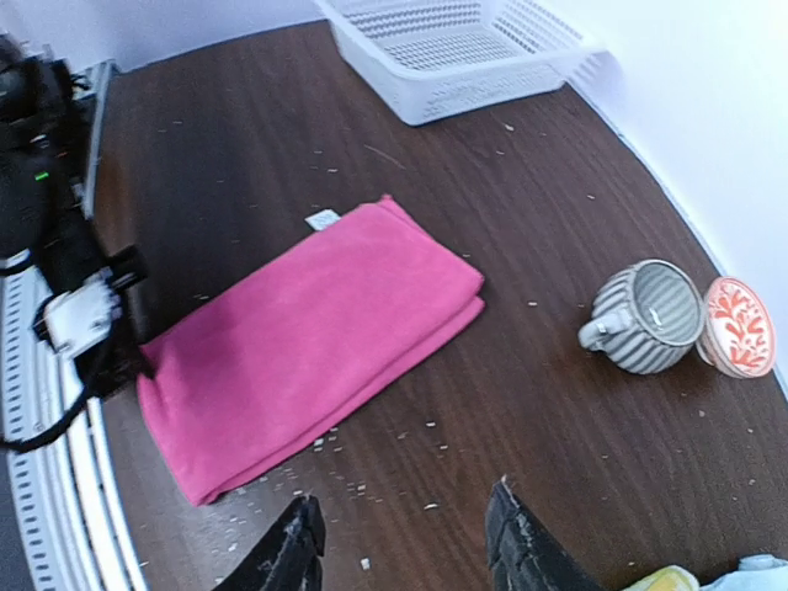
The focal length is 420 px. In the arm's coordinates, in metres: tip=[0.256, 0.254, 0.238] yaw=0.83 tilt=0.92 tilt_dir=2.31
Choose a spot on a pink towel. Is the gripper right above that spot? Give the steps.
Pink towel: at (299, 344)
Going straight down, the gripper lands at: (374, 508)
Error right in the image: about -0.062 m
Error up in the image: about 0.129 m
Image right, in the arm's axes = (cos(yaw), sin(yaw)) = (cos(0.83), sin(0.83)) = (0.675, 0.738)
Image up, in the arm's axes = (-sin(yaw), cos(yaw)) = (-0.738, 0.675)
Move = error right * image right + error up * image up = -0.062 * (0.675, 0.738) + 0.129 * (-0.738, 0.675) = (-0.137, 0.041) m
Goal = tip + move = (0.256, 0.254) + (-0.137, 0.041) = (0.119, 0.295) m
Length of the move = sqrt((-0.137)^2 + 0.041^2) = 0.143 m
Lined up (within 0.02 m)? 0.143 >= 0.02, so no
